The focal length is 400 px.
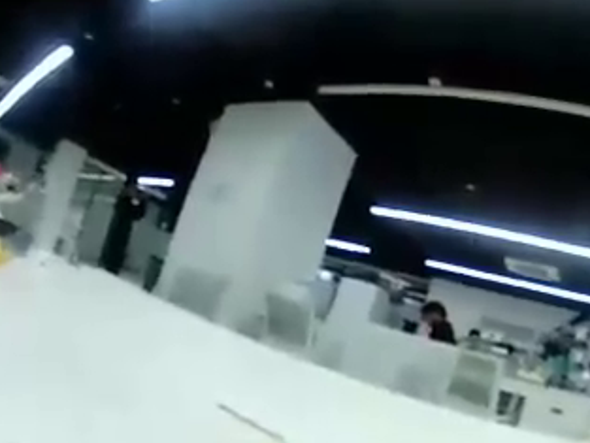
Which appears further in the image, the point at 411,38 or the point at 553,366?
the point at 553,366

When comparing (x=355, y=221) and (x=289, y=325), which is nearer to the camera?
(x=289, y=325)

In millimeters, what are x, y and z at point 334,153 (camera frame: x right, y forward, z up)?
(388, 4029, 697)

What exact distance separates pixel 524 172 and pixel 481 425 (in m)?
3.470

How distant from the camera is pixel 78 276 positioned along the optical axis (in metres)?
1.068

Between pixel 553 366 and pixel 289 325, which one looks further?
pixel 553 366

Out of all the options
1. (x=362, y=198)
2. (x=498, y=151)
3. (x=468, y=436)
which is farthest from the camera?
(x=362, y=198)

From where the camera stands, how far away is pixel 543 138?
9.541 feet

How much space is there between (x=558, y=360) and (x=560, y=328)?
45.9 cm

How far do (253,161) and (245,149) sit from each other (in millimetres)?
173

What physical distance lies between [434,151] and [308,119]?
1.331 meters

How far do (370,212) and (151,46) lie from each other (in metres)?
3.313

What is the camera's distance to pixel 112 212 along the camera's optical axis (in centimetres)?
446.0

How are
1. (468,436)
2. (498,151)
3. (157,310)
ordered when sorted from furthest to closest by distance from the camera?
(498,151) > (157,310) > (468,436)

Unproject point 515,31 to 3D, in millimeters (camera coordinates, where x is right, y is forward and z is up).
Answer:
(1277, 2008, 1263)

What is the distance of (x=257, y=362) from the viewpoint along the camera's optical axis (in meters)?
0.807

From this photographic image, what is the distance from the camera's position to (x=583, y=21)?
5.474 feet

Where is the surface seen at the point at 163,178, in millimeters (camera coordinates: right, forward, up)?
(-1696, 4813, 563)

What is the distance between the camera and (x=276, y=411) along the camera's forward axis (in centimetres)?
52.6

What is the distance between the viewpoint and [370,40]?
263.1 cm

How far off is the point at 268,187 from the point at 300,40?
123.6 cm

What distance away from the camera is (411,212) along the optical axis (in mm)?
4682

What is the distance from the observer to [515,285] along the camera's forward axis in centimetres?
419.9
